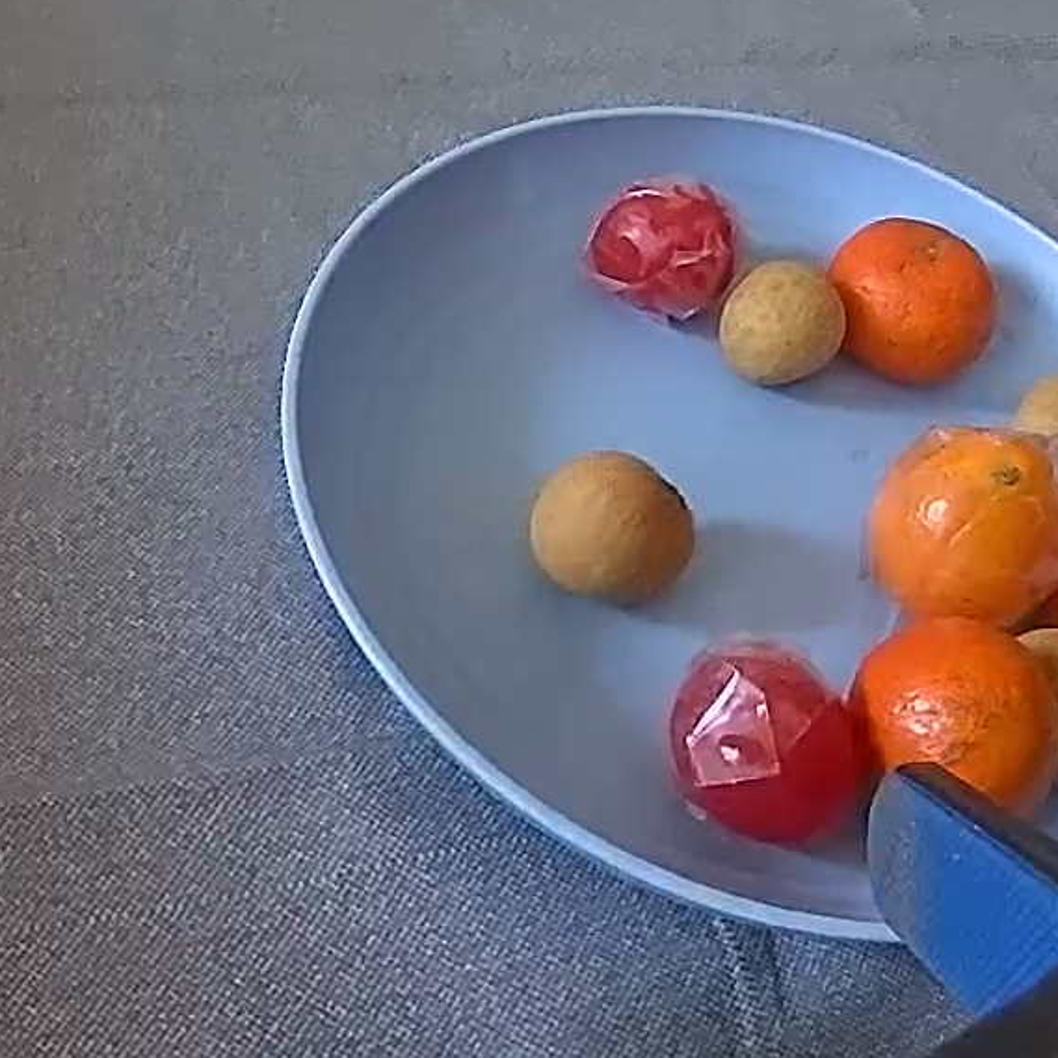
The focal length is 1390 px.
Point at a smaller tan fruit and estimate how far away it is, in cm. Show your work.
Location: (608, 521)
Edge pixels: (533, 508), (692, 544)
Span in pixels = √((692 − 533)² + (544 − 508)²) = 163 px
True span ≈ 2.9 cm
Depth = focal length × true span / span in pixels = 1390 × 2.9 / 163 = 24.7 cm
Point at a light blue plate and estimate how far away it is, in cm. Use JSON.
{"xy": [452, 363], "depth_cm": 27.6}
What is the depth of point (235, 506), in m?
0.256
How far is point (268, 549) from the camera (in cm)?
25.0
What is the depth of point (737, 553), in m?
0.259
